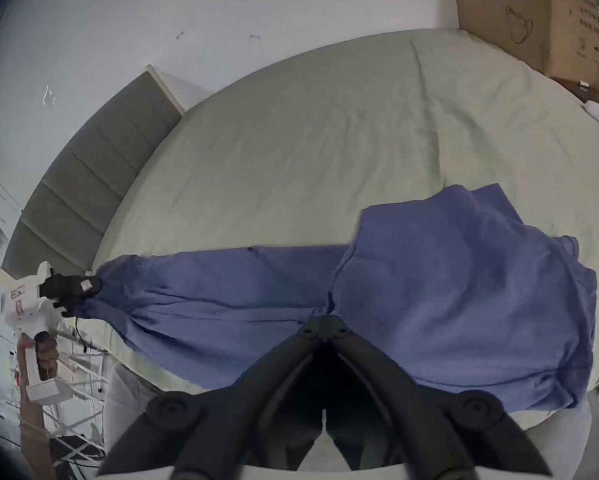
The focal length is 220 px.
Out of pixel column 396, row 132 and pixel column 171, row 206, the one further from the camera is pixel column 171, row 206.
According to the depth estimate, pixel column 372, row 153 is 26.2 centimeters from the camera.
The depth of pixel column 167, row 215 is 41.4 centimeters.
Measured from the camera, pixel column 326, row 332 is 8.8 centimeters away.
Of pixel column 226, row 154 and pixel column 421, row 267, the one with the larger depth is pixel column 226, row 154.
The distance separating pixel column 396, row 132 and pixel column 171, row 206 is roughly 44.9 centimeters.
